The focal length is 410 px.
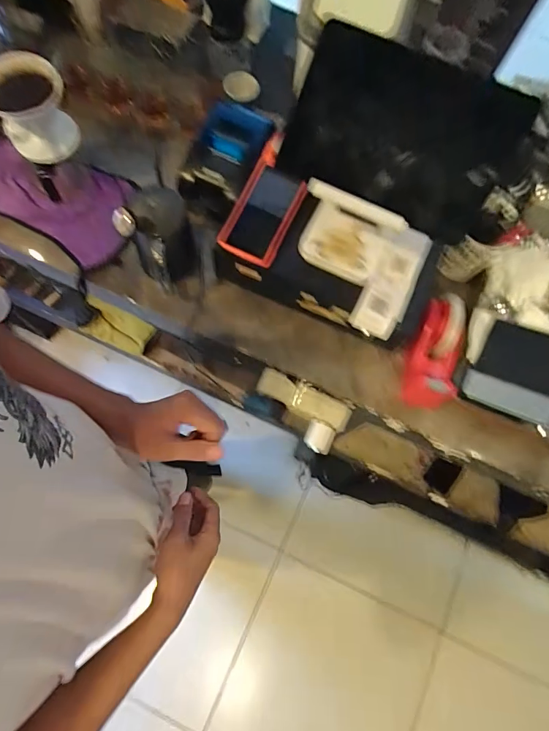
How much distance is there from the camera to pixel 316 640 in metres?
1.747

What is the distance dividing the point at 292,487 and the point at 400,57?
1.233 m

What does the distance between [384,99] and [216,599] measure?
1421 mm

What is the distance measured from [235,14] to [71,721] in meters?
1.065

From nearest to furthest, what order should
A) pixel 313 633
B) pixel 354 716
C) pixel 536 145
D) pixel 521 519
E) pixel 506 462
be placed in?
pixel 536 145
pixel 506 462
pixel 521 519
pixel 354 716
pixel 313 633

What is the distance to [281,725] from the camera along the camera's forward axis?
62.31 inches

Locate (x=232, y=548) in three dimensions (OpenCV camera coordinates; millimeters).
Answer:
(-150, 637, 1391)

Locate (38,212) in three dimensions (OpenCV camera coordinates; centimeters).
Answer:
(-43.2, -28.0, 73.4)

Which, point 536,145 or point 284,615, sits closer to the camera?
point 536,145

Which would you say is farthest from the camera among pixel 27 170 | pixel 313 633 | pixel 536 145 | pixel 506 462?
pixel 313 633

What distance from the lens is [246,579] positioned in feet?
4.446

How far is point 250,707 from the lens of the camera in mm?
1638

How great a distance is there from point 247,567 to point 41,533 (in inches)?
49.18

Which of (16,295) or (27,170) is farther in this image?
(16,295)

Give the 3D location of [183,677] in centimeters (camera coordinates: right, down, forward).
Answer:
(-28.8, 98.4, 124.4)

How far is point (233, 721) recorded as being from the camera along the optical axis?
5.264 feet

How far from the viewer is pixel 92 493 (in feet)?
1.061

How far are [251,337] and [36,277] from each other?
2.479 ft

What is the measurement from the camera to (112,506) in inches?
14.18

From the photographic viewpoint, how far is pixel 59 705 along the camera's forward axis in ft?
1.202

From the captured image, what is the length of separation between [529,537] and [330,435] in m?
0.838

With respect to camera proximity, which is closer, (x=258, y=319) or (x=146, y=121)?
(x=258, y=319)

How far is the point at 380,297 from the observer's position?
2.029 ft
